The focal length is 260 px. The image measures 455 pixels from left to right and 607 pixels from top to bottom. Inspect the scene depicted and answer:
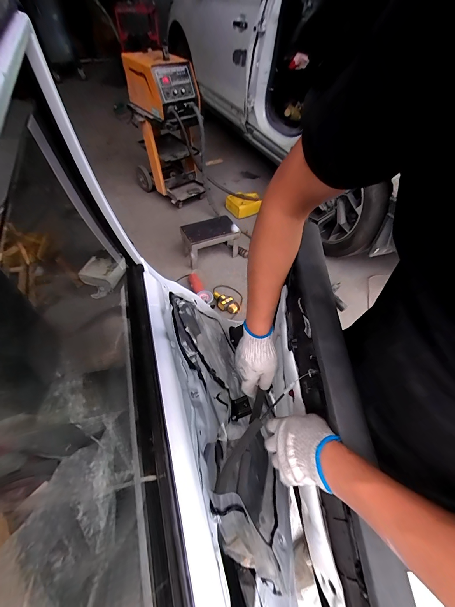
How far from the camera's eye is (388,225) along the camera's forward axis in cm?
131.6

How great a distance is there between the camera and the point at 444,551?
8.07 inches

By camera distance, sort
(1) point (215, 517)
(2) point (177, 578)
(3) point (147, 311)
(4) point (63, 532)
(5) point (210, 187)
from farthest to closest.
1. (5) point (210, 187)
2. (3) point (147, 311)
3. (1) point (215, 517)
4. (2) point (177, 578)
5. (4) point (63, 532)

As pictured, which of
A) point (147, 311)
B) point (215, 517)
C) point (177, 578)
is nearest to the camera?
point (177, 578)

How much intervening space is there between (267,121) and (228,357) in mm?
2124

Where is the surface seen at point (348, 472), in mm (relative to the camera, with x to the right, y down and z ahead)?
(129, 180, 278)

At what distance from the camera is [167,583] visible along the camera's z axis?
0.973ft

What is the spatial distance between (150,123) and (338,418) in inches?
76.88

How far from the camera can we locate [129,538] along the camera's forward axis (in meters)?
0.343

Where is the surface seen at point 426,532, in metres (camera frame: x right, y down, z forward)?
(0.166, 0.191, 0.218)

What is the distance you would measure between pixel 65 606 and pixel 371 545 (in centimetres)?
32.2

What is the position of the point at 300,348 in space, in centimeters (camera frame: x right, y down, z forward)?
(14.5, 8.9, 52.2)

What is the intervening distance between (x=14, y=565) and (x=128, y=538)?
15.1cm

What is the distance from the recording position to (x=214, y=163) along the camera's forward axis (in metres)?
2.471

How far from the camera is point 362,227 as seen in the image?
1429 millimetres

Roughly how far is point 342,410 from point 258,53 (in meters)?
2.408

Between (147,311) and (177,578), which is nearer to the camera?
(177,578)

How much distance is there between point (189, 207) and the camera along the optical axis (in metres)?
1.995

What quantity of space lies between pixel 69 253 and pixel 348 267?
1.831m

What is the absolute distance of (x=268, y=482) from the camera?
0.679 meters

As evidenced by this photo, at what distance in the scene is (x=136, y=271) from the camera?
626mm

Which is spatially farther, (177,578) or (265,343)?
(265,343)

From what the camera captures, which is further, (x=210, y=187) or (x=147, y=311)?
(x=210, y=187)
